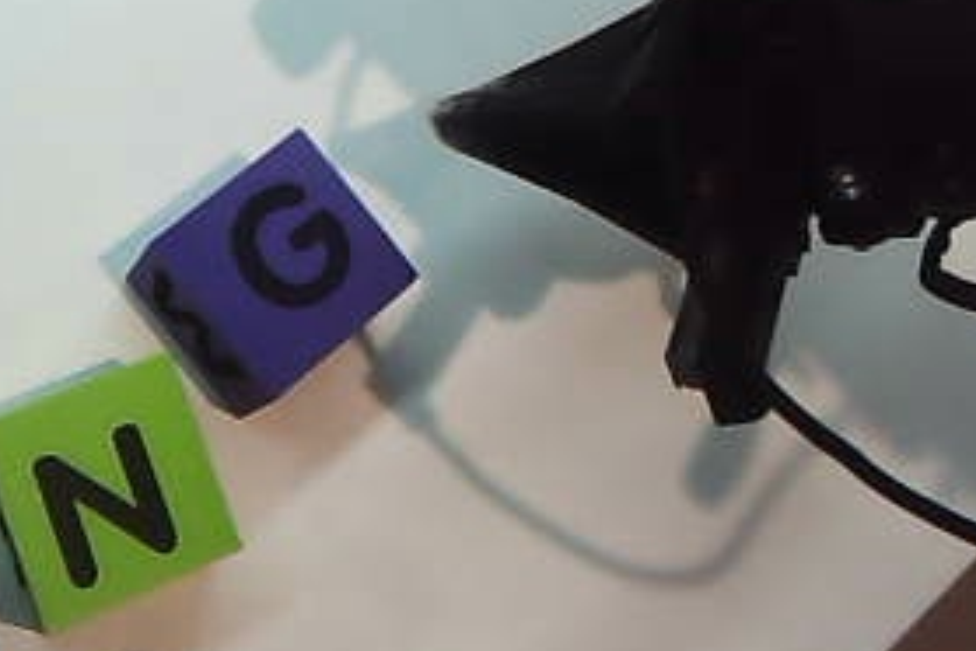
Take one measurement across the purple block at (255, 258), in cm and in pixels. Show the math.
True span: about 5.0 cm
Edge pixels: (206, 197), (331, 353)
Span in pixels = sqrt((331 - 206)^2 + (353 - 197)^2) = 200 px
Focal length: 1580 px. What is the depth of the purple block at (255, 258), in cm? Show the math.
Depth = focal length * true span / span in pixels = 1580 * 5.0 / 200 = 39.5 cm
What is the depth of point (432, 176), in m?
0.47
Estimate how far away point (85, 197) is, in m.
0.44
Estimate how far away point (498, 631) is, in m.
0.44
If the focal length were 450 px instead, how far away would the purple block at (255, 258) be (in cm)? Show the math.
Depth = focal length * true span / span in pixels = 450 * 5.0 / 200 = 11.2 cm
